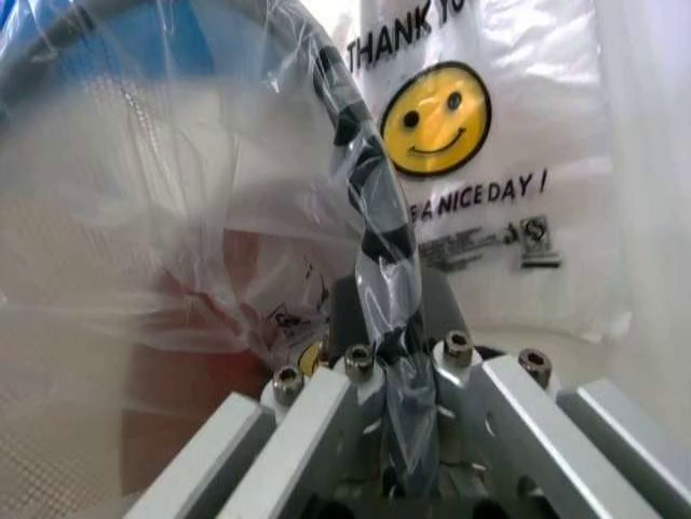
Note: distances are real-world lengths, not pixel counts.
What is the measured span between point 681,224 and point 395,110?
26.9 centimetres

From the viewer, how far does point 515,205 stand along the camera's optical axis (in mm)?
348

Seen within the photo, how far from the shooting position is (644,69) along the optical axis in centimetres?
27.7

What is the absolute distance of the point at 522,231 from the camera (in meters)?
0.354

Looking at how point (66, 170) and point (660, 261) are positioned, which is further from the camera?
point (660, 261)

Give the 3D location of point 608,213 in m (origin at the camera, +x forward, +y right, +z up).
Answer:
(0.304, 0.234, 0.032)

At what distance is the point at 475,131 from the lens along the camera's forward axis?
348 mm

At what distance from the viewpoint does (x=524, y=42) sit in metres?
0.303

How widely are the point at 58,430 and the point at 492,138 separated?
366 mm

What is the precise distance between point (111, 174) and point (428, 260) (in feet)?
1.081

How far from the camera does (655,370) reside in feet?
1.075

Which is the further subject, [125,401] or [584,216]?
[584,216]

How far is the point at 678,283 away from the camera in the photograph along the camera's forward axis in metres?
0.301

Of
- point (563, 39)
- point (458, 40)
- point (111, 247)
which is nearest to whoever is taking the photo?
point (111, 247)

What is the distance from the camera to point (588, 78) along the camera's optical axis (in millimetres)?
285

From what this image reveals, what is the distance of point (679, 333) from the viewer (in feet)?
1.016

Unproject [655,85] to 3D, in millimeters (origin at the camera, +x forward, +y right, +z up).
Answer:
(276, 250, 105)

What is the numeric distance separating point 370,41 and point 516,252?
0.233 meters

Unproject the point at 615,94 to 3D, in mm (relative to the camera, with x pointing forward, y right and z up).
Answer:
(286, 226, 103)

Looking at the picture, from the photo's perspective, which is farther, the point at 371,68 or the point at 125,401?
the point at 371,68

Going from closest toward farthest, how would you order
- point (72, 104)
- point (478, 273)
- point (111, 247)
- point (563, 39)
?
1. point (72, 104)
2. point (111, 247)
3. point (563, 39)
4. point (478, 273)

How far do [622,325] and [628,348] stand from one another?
0.084 ft

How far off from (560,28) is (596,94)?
0.164 feet
